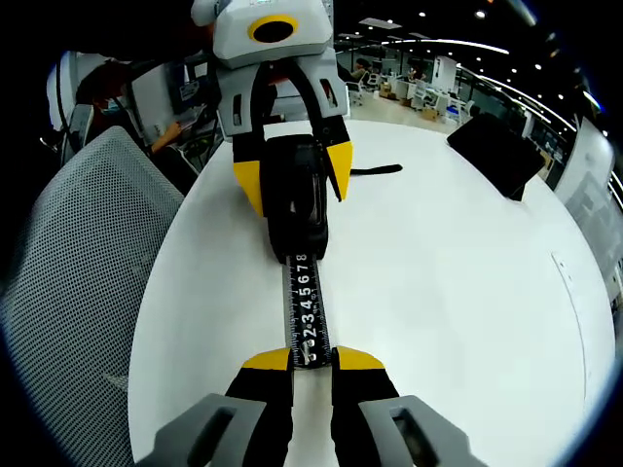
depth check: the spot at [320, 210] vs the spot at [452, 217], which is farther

the spot at [452, 217]

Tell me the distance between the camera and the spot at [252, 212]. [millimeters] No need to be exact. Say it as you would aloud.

two hundred twenty-one millimetres

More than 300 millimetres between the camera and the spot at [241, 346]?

no

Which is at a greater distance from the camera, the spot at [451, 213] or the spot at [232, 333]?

the spot at [451, 213]

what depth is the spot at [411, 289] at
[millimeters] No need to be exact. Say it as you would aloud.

one hundred fifty-seven millimetres

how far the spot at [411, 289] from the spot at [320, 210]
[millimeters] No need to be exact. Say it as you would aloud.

ninety-nine millimetres

